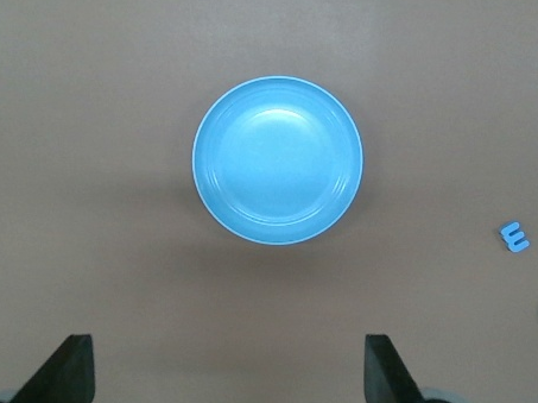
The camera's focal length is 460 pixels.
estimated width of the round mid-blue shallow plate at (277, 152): 7.7 inches
